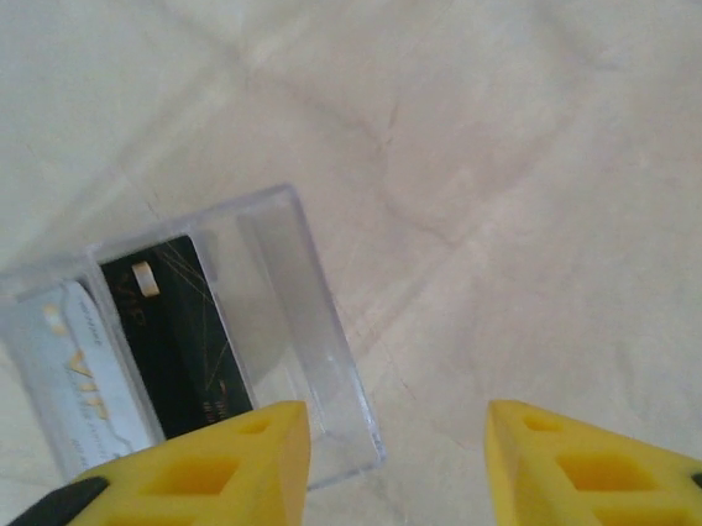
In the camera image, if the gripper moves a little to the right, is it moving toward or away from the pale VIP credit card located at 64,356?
away from
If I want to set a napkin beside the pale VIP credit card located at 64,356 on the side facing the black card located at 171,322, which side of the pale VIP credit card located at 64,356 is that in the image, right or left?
right
